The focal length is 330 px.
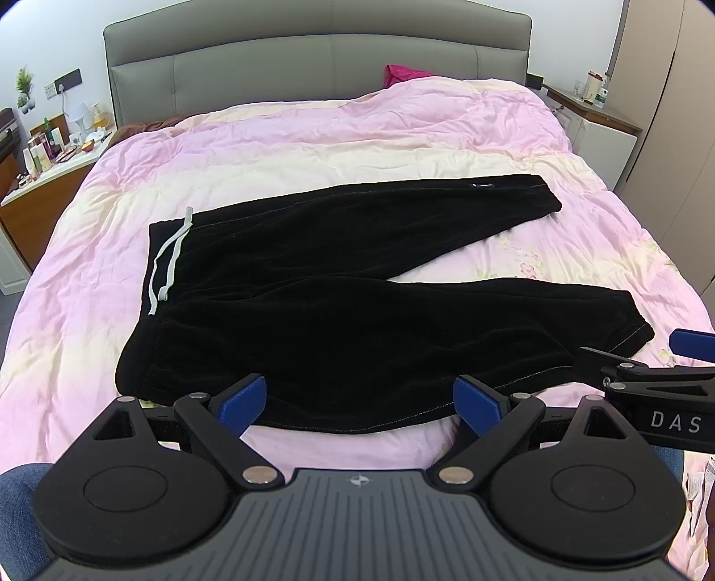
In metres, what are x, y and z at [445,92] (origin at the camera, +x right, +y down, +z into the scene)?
(0.302, -0.662, 0.916)

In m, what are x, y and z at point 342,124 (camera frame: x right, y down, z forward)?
(-0.031, -0.469, 0.839)

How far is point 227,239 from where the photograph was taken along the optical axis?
548 mm

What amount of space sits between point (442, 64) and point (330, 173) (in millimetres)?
853

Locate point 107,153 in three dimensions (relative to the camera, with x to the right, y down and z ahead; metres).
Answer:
(-0.768, -0.433, 0.743)

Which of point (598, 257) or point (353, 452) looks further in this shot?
point (598, 257)

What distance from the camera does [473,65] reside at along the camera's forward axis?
3.555ft

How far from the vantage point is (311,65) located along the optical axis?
102.1 centimetres

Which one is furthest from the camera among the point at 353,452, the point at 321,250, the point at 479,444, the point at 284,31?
the point at 284,31

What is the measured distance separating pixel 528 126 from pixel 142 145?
1.272 m

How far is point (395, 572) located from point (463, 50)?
1528 mm

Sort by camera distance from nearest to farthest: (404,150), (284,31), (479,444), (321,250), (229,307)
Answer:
1. (479,444)
2. (229,307)
3. (321,250)
4. (404,150)
5. (284,31)

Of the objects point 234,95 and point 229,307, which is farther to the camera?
point 234,95

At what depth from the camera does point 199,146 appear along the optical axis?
31.69 inches

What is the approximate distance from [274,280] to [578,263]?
607 mm

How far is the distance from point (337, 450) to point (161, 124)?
49.69 inches

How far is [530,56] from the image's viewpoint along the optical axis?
113.5cm

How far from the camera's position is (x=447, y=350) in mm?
465

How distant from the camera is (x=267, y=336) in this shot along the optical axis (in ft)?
1.455

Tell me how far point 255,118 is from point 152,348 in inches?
31.85

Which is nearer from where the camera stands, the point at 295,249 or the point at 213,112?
the point at 295,249

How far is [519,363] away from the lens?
0.449 m

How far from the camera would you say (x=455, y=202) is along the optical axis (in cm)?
68.4
